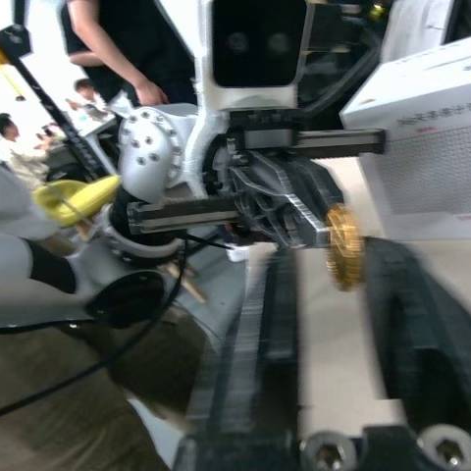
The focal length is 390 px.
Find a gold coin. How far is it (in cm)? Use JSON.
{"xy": [345, 252], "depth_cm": 8.9}
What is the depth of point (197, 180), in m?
0.19
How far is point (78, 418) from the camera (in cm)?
45.2
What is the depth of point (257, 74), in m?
0.17
